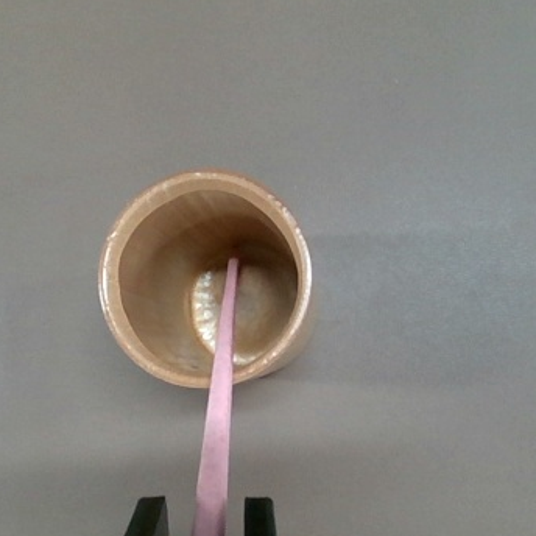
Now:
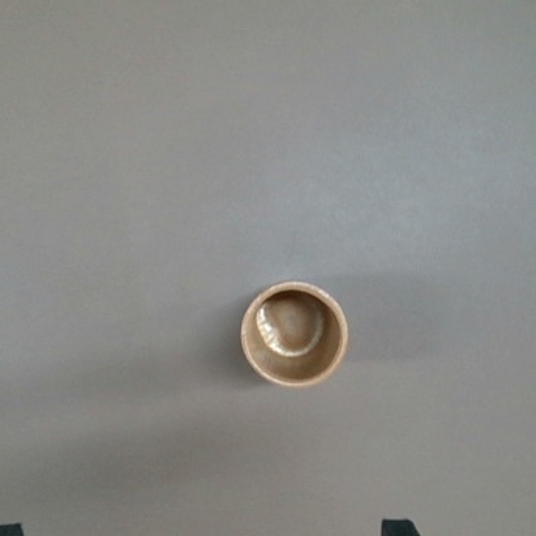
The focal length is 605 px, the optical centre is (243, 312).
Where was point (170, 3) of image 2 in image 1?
out of view
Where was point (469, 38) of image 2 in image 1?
out of view
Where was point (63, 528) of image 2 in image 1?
out of view
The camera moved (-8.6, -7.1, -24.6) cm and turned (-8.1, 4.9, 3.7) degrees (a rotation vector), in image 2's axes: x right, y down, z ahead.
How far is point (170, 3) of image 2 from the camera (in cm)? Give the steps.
Match in image 1: out of view, so can't triangulate
Depth ≈ 56.9 cm
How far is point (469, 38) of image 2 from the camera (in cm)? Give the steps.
Match in image 1: out of view, so can't triangulate
Depth ≈ 55.4 cm
